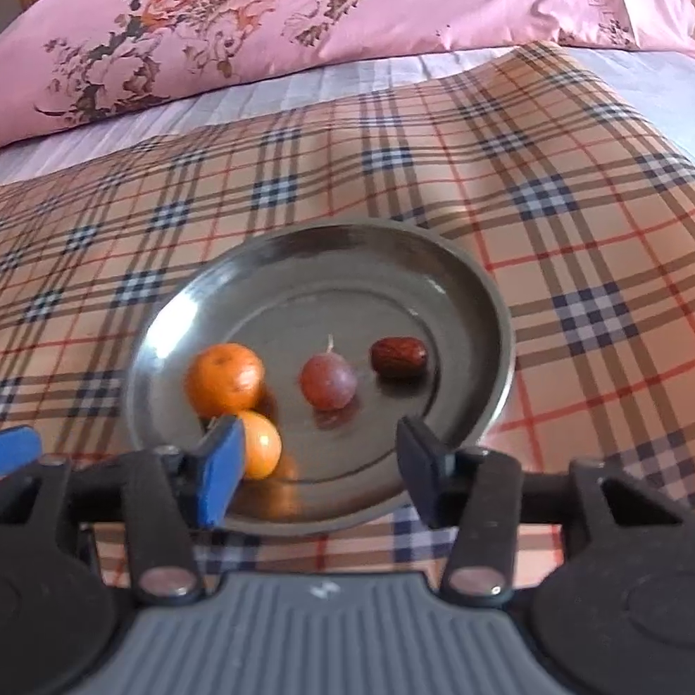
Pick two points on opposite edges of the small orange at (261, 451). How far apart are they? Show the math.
Actual size: about 3.2 cm
Edge pixels: (257, 413), (265, 478)
Apparent size = sqrt((265 - 257)^2 + (478 - 413)^2) = 65 px
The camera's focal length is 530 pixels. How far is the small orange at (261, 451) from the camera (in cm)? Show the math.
Distance = focal length * actual size / apparent size = 530 * 3.2 / 65 = 26.1 cm
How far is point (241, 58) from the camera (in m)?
0.732
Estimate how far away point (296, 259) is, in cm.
34.1
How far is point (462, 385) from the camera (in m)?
0.251
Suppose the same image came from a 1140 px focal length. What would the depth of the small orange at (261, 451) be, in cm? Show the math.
Distance = focal length * actual size / apparent size = 1140 * 3.2 / 65 = 56.1 cm
